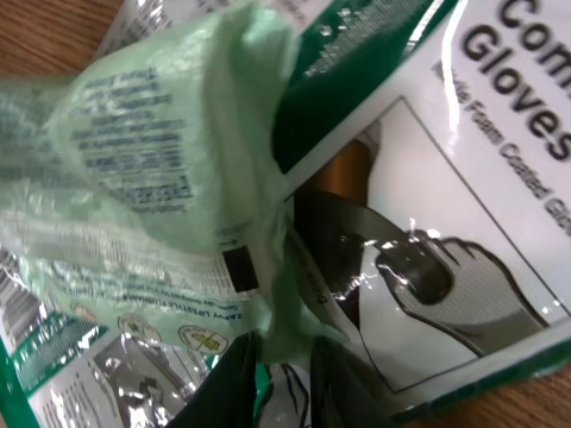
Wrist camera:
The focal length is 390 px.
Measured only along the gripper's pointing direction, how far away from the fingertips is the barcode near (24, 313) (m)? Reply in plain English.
The axial distance from the jaws to the barcode near (24, 313) is 0.058 m.

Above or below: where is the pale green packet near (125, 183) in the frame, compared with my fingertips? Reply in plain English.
The pale green packet near (125, 183) appears above the fingertips in the frame.

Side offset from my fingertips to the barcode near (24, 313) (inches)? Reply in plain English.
I need to move sideways to line up with the barcode near (24, 313), and the move is 4.4 in left.

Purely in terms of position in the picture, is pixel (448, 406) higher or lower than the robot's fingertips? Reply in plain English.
Pixel (448, 406) is lower in the picture.

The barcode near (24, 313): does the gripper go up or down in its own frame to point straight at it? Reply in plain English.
To aim directly at the barcode near (24, 313), the end effector must shift, in its own frame, down.

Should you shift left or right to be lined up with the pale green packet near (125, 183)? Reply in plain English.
With respect to the fingers, the pale green packet near (125, 183) is located on the left.

